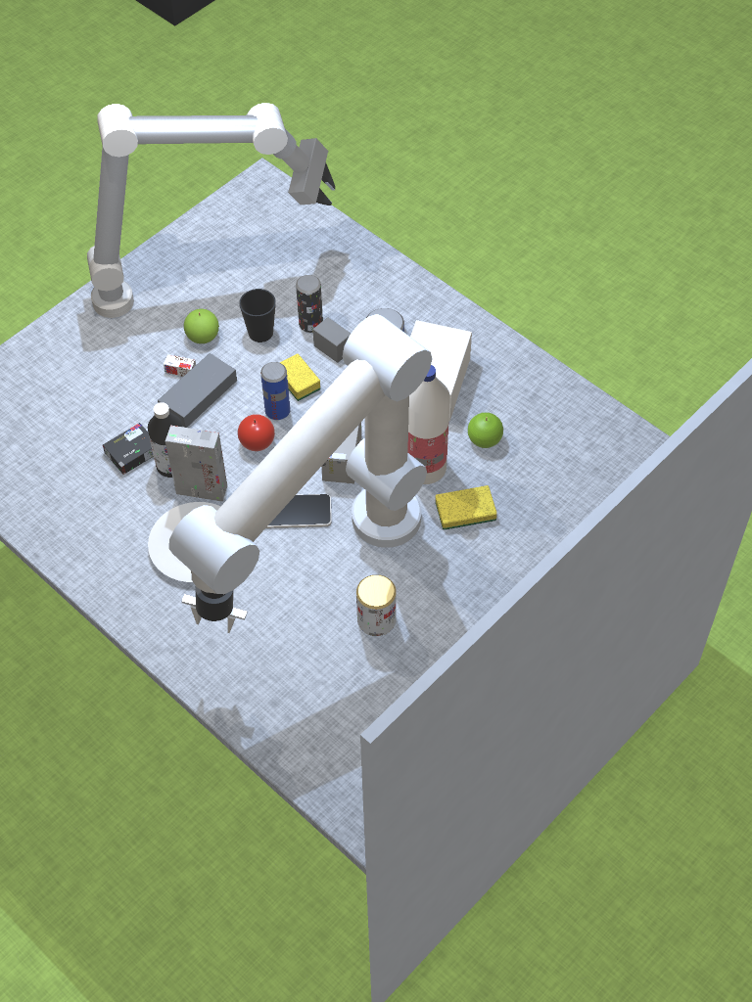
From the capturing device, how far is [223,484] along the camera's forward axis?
3054mm

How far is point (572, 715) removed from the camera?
9.825 ft

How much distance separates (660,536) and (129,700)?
59.08 inches

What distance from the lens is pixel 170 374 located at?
325.5 centimetres

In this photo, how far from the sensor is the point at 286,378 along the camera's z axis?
10.151 feet

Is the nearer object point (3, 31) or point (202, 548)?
point (202, 548)

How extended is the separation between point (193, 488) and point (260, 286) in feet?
1.899

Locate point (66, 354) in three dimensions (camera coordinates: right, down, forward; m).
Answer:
(-0.667, -0.315, 3.290)

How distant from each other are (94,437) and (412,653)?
0.826 metres

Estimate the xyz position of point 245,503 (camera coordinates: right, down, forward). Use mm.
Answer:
(-219, 4, 2562)

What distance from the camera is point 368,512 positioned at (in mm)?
2987

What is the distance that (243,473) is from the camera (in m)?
3.110

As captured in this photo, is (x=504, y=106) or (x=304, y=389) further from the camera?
(x=504, y=106)

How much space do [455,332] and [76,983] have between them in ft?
5.262

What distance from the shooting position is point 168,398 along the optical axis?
317.1 cm

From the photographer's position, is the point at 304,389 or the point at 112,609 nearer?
the point at 112,609

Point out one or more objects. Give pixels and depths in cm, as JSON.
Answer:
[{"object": "can", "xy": [376, 605], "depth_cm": 280.5}, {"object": "box", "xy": [178, 365], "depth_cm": 322.9}]

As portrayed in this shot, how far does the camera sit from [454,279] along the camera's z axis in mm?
4388
